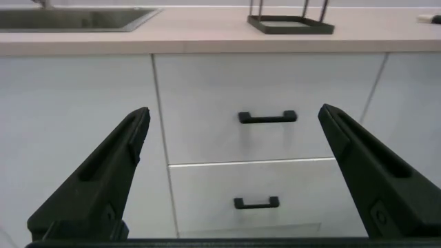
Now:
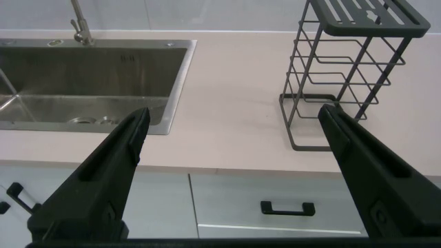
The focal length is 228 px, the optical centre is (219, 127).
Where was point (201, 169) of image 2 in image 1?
[167, 47]
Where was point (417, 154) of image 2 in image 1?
[380, 35]
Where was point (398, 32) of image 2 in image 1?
out of view
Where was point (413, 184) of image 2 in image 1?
on the gripper
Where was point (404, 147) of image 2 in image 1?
[367, 33]
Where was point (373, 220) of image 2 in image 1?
on the gripper
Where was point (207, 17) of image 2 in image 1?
out of view
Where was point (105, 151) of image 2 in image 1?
on the gripper
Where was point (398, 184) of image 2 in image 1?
on the gripper
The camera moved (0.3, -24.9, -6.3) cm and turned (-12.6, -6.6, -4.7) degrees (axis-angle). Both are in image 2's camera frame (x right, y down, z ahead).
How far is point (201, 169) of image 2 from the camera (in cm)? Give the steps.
Same point in image 1: (167, 47)
Lens distortion: small
Without the rotation = (167, 47) rotated by (12.6, 6.6, 4.7) degrees = (199, -16)
Disparity in y = -16 − 169 = -185 px
Pixels from centre = -16 − 127 = -143 px
Depth = (focal length × move down − pixels from centre × move ahead) / disparity = (228 × (-24.9) − (-143) × (-6.3)) / (-185) = (-5677.2 − 900.9) / (-185) = -6578.1 / (-185) = 35.6 cm
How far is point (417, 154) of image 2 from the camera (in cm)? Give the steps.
Same point in image 1: (380, 35)
Lens distortion: small
Without the rotation = (380, 35) rotated by (12.6, 6.6, 4.7) degrees = (459, -26)
Disparity in y = -26 − 154 = -180 px
Pixels from centre = -26 − 127 = -153 px
Depth = (focal length × move down − pixels from centre × move ahead) / disparity = (228 × (-24.9) − (-153) × (-6.3)) / (-180) = (-5677.2 − 963.9) / (-180) = -6641.1 / (-180) = 36.9 cm
